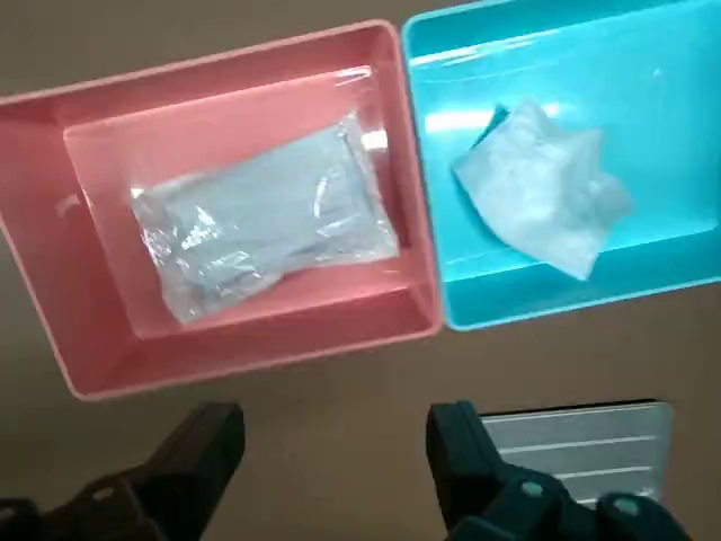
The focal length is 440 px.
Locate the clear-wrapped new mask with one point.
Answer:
(265, 220)

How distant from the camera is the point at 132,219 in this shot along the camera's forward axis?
0.41m

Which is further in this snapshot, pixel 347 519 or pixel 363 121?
pixel 347 519

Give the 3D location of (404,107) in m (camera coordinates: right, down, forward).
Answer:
(0.030, -0.121, 0.315)

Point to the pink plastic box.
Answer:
[227, 355]

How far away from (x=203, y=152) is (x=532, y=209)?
308 mm

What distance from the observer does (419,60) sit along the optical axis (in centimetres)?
38.7

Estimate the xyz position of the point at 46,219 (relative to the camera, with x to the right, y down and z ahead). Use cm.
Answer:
(-25.9, -4.6, 35.3)

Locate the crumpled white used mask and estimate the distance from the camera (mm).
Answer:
[541, 197], 403 mm

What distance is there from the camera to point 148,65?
0.38 meters

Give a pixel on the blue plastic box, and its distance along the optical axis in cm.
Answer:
[541, 287], 39.9 cm

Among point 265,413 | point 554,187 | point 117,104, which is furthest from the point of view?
point 265,413

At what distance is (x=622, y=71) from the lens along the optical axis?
1.301 feet

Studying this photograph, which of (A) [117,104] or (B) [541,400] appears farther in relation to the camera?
(B) [541,400]

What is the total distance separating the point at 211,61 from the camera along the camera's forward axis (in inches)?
11.38

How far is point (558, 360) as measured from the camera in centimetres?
46.8

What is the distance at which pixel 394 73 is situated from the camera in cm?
31.9

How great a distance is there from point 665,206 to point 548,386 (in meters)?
0.22

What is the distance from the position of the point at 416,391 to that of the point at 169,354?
9.91 inches

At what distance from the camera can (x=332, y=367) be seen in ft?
1.50

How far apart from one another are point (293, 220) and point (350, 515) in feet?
1.16
